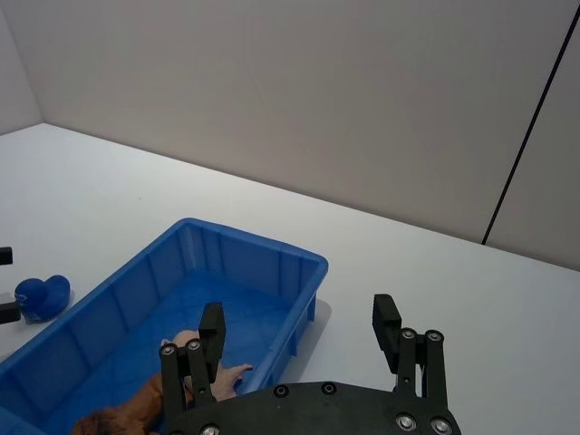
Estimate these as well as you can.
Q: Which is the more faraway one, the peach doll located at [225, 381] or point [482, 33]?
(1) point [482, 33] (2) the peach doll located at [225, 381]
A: 1
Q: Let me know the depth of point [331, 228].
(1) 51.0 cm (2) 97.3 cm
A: 1
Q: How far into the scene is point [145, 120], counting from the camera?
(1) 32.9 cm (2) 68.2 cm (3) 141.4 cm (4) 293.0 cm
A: 2
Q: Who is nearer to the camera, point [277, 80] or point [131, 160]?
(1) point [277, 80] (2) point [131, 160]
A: 1
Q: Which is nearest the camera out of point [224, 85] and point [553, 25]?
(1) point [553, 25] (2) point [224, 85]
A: 1
